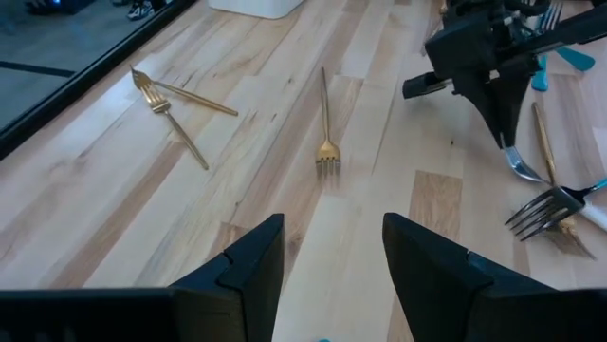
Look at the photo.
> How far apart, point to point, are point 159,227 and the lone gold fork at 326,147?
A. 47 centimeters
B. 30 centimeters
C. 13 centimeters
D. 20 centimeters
D.
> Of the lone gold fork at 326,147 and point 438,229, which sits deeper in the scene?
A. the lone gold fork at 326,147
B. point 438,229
A.
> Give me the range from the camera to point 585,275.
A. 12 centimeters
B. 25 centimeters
B.
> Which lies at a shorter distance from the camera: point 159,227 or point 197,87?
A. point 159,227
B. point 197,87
A.
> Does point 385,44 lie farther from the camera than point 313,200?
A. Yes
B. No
A.
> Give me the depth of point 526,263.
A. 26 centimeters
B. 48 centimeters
A.
